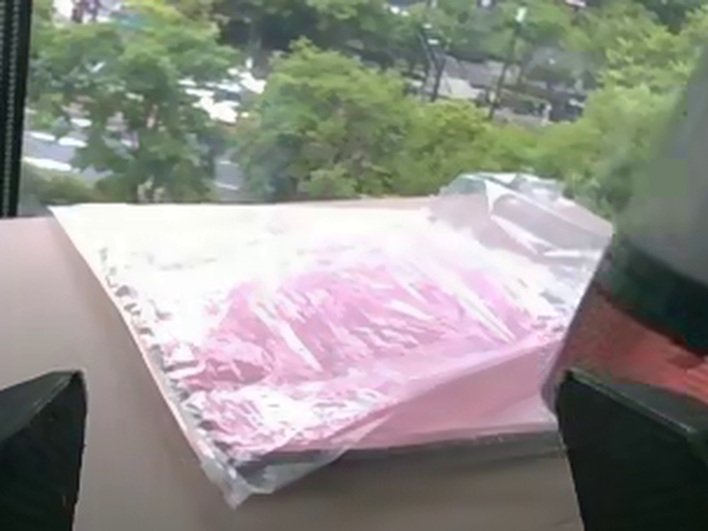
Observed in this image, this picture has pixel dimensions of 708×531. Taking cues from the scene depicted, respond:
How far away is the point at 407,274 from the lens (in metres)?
0.572

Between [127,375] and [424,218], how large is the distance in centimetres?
27.9

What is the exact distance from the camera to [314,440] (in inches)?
15.52

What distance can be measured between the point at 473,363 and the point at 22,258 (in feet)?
0.893

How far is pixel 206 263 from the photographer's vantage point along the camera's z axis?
556 millimetres

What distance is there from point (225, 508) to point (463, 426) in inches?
5.16

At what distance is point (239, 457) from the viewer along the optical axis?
384 mm

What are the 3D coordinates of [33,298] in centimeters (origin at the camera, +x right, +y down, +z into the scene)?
(-17.9, 1.8, 50.6)

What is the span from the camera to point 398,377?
46.0 cm

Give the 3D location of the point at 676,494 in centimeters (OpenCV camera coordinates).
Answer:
(2.6, 1.9, 7.8)

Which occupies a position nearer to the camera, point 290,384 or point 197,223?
point 290,384

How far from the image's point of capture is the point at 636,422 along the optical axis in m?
0.088

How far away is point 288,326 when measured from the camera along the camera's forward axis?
49.7cm

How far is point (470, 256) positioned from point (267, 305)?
157mm

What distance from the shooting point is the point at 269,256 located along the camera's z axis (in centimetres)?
57.3

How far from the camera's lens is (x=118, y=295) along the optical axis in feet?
1.654

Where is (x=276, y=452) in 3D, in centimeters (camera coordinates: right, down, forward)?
(-3.2, 7.9, 38.8)

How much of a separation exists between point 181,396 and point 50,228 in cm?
22.6

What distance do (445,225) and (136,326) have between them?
25.1cm
